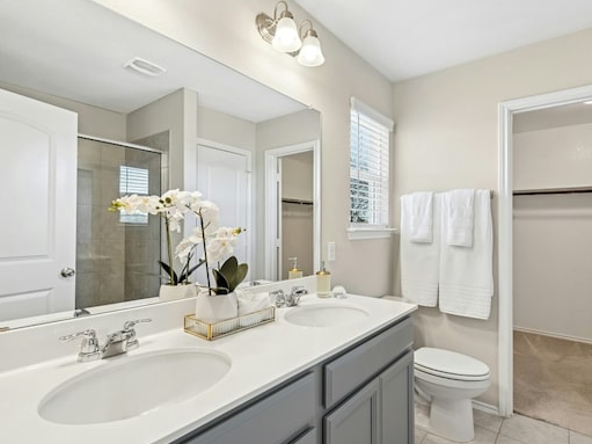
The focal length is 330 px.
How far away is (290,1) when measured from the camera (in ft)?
5.76

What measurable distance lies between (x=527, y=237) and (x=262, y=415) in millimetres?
3823

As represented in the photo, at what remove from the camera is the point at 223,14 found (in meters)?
1.41

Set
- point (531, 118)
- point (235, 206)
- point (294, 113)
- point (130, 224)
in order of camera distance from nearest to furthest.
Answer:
point (130, 224) < point (235, 206) < point (294, 113) < point (531, 118)

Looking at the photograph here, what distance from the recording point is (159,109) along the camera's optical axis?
1.24m

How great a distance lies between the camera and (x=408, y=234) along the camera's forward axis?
2.46 m

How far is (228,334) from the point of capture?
44.6 inches

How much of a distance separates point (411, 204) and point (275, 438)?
6.55 ft

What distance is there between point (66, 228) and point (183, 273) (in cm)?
41

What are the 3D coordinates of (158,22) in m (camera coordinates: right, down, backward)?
(-0.48, -0.70, -1.19)

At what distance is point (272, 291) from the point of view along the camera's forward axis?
1.63 m

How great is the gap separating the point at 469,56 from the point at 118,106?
2.23 metres

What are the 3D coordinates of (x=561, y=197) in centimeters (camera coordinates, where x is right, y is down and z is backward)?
(279, -25, -336)

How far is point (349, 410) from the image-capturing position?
1097mm

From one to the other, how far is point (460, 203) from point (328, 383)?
1686 millimetres

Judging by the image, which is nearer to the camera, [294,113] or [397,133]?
[294,113]

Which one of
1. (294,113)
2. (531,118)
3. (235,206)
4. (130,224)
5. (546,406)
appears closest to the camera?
(130,224)

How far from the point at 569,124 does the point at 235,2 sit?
3.54 m

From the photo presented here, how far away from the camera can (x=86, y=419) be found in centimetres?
82

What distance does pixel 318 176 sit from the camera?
1924mm

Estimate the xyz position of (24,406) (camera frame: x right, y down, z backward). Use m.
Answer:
(-0.57, 0.39, -0.70)

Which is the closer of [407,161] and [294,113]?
[294,113]

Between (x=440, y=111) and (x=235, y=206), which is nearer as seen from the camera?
(x=235, y=206)
